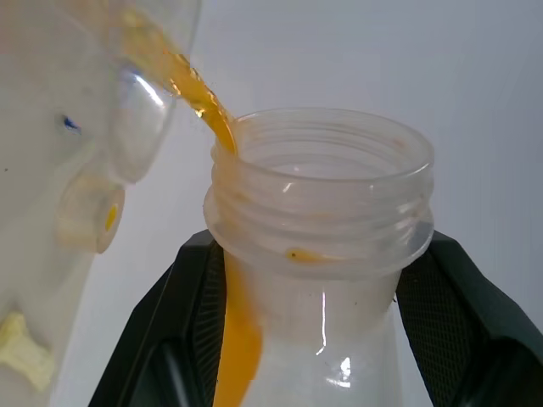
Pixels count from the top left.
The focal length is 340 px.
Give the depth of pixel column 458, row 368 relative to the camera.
around 6.4 centimetres

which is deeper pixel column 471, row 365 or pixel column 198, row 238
pixel column 198, row 238

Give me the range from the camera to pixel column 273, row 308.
around 8.0 centimetres

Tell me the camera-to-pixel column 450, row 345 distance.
around 6.6 centimetres

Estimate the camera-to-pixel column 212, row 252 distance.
around 7.6 centimetres

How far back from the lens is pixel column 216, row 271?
around 7.5 centimetres

